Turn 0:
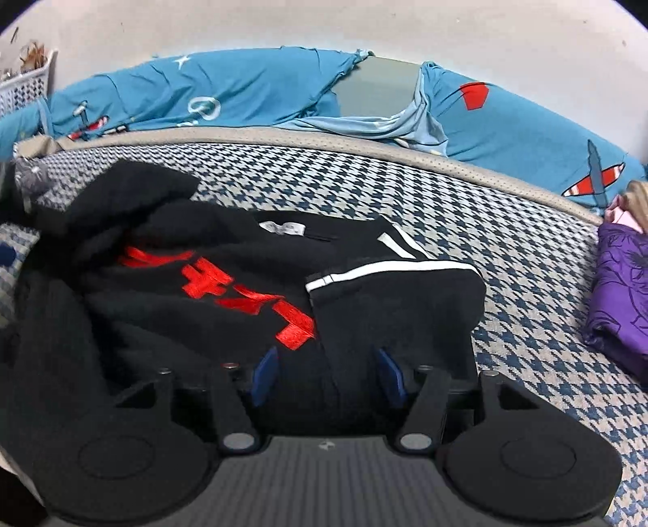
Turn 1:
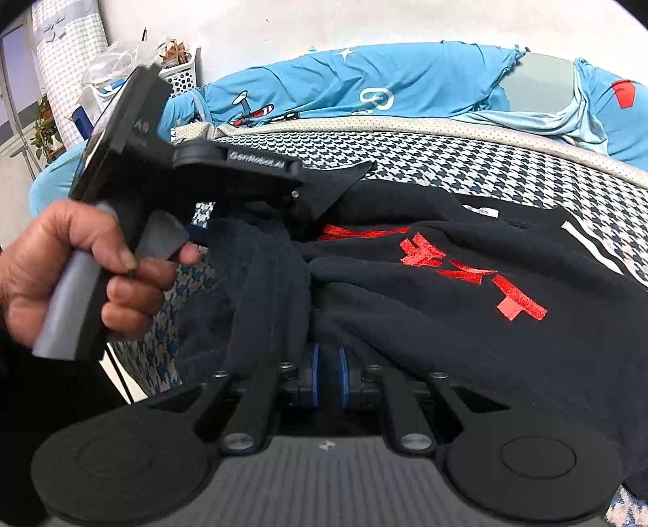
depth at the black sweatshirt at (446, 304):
19.1cm
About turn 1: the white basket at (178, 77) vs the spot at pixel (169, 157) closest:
The spot at pixel (169, 157)
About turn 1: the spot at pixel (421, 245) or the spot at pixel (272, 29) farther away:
The spot at pixel (272, 29)
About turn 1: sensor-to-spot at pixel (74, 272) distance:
12.4cm
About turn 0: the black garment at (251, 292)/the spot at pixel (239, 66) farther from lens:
The spot at pixel (239, 66)
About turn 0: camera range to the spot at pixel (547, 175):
41.7cm
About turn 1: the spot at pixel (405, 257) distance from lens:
23.4cm
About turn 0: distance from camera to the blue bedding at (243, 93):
45.3cm
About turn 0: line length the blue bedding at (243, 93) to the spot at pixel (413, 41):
33.3cm
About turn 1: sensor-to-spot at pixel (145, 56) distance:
64.8cm
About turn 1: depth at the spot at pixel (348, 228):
28.0cm
